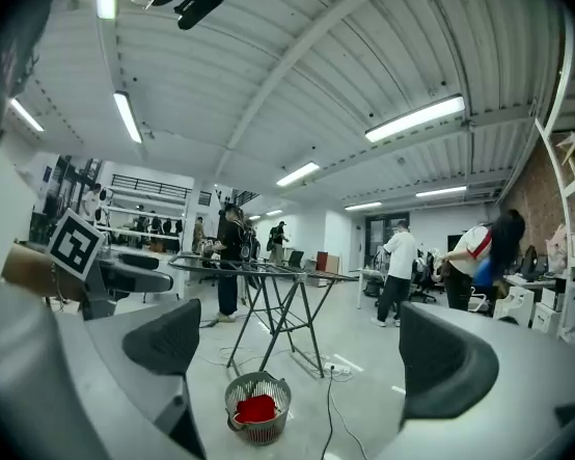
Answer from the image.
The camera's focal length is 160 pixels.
* **camera range gap pixel x=213, y=138 over pixel x=272, y=86:** 1.20 m
* **camera-nearest of pixel x=395, y=340 and pixel x=243, y=359:** pixel x=243, y=359
* **pixel x=296, y=332 depth:** 1.72 m
* **pixel x=428, y=301 depth estimate:** 2.57 m
